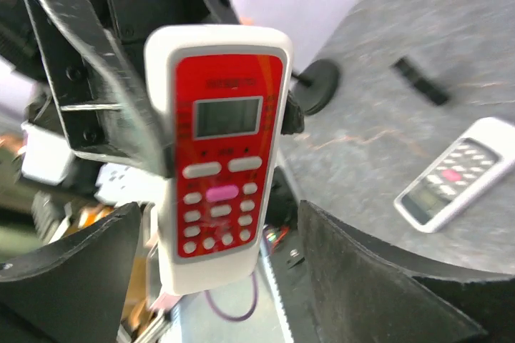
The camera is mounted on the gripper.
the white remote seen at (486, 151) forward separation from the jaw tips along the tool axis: 13 centimeters
